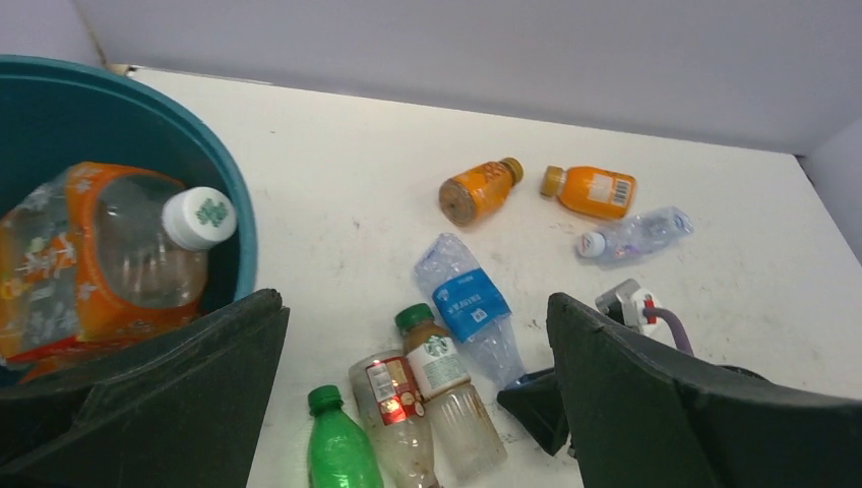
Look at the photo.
Along where the gripper points, the separation between its tips and the bottle located at (465, 431) is 5 cm.
The left/right displacement of the bottle located at (465, 431) relative to the tool tip is 4 cm right.
